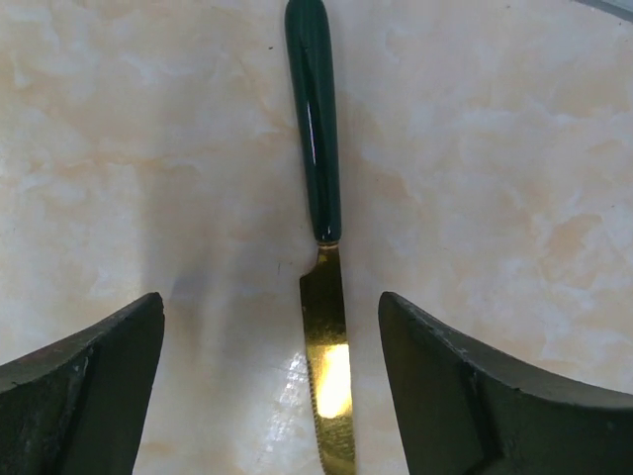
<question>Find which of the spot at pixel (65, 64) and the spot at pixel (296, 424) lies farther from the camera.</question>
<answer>The spot at pixel (296, 424)</answer>
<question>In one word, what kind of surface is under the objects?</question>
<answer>Tile</answer>
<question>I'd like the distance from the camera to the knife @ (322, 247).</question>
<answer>6.3 inches</answer>
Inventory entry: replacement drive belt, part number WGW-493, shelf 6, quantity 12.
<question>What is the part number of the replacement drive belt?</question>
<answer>The part number is WGW-493.</answer>
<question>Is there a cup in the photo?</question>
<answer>No, there isn't.</answer>
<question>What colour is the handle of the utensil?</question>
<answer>Dark green</answer>
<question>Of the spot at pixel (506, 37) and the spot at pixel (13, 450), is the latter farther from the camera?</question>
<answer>No</answer>
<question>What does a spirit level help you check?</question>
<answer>Whether a surface is level or upright</answer>
